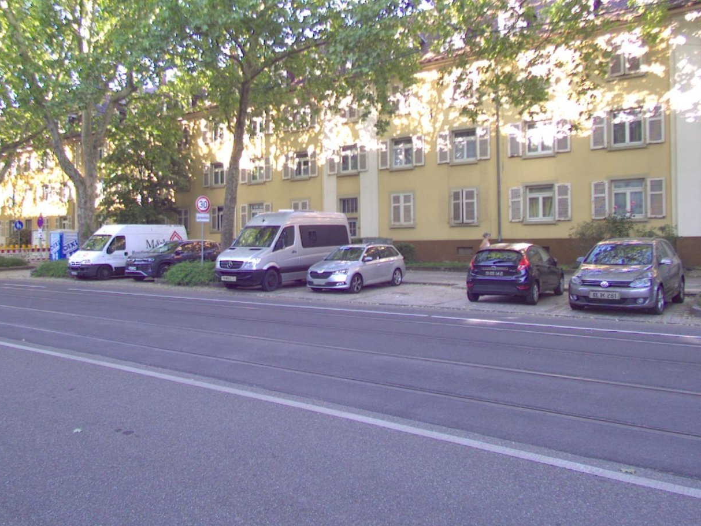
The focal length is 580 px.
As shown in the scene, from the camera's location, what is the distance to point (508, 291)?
14.5 metres

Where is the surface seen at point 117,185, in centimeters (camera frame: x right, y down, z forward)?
(-1604, -515, 3802)

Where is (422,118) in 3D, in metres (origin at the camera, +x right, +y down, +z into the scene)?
(3.66, -7.20, 29.85)

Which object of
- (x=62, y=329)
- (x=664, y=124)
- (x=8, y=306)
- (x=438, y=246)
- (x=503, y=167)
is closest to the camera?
(x=62, y=329)

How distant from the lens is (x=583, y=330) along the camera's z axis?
9.90m

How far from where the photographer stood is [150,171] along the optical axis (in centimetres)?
3636

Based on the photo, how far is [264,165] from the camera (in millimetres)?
35476

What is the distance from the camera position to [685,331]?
396 inches

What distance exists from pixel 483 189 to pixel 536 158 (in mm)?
2705

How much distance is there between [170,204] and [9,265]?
10569 mm

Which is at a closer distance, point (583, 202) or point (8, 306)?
point (8, 306)

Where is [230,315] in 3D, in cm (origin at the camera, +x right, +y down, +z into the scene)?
(-248, 103, 1167)

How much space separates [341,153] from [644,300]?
874 inches

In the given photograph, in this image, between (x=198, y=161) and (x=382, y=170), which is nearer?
(x=382, y=170)

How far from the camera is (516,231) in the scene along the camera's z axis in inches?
1085

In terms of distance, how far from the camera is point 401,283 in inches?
785

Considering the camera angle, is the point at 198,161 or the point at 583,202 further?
the point at 198,161

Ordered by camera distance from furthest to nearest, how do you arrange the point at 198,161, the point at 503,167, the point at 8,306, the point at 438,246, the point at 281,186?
the point at 198,161, the point at 281,186, the point at 438,246, the point at 503,167, the point at 8,306

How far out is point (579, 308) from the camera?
13.6m

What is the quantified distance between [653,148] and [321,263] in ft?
50.0

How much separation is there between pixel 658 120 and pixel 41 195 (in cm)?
4712

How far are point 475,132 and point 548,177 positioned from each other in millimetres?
4017

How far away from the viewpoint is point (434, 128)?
29.5 metres
